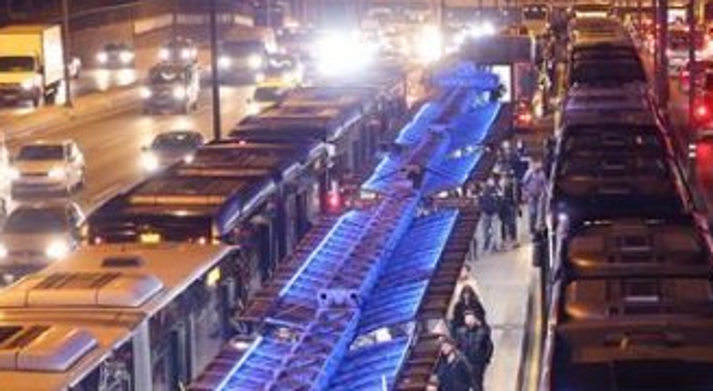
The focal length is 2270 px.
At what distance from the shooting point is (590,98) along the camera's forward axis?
59.0 meters

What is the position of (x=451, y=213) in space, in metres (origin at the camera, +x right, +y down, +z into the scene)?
(1.63, 0.32, 39.22)

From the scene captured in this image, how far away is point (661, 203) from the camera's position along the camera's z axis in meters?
36.7

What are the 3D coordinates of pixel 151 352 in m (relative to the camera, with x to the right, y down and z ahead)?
(-2.12, 1.63, 23.52)

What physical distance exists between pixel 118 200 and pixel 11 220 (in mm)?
11579

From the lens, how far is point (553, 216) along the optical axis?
3649 centimetres

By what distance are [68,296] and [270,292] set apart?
546 cm

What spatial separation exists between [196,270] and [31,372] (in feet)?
22.5

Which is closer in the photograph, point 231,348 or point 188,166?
point 231,348

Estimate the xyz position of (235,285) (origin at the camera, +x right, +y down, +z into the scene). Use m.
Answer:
(-1.59, 1.19, 30.11)

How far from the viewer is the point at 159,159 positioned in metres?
64.0

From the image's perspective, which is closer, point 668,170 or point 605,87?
point 668,170

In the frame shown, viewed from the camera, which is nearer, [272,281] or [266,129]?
[272,281]

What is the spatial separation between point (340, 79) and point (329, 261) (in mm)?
34218

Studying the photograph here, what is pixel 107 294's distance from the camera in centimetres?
2324

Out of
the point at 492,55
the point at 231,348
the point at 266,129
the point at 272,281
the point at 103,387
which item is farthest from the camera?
the point at 492,55

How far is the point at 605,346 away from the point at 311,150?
20867mm

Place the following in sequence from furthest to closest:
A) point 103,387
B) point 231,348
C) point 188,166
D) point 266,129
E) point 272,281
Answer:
point 266,129 > point 188,166 > point 272,281 > point 231,348 > point 103,387

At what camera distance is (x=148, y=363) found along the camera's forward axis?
2337cm

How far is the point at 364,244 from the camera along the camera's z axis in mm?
34620

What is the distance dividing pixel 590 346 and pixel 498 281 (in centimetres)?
1905

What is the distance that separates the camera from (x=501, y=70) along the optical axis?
73.7 meters

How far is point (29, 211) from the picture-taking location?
43793 mm
